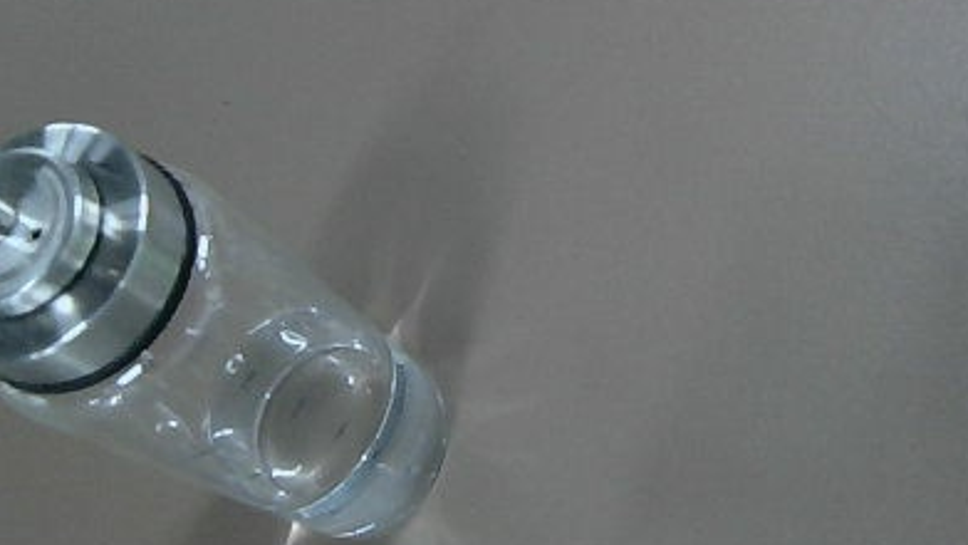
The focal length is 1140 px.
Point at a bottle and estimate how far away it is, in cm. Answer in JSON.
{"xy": [125, 310], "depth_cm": 22.0}
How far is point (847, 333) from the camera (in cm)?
35.0
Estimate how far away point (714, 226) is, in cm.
37.3
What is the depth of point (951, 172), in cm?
36.4
